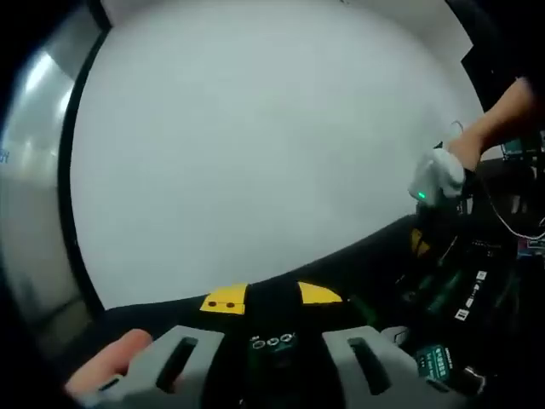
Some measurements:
The straight-line distance between the smooth white table at (255,145) and the point at (389,215) is 52.0 cm.
The smooth white table at (255,145) is at a depth of 46.6 cm.
Of the point at (210,262) and the point at (380,133), the one with the larger depth is the point at (380,133).
Measured from the camera, the farther of the point at (279,201) and the point at (389,215) is the point at (389,215).
Between the point at (415,129) and the point at (176,87), the nearer to the camera turns out to be the point at (176,87).
The point at (274,244) lies at roughly 47.7 cm from the camera.
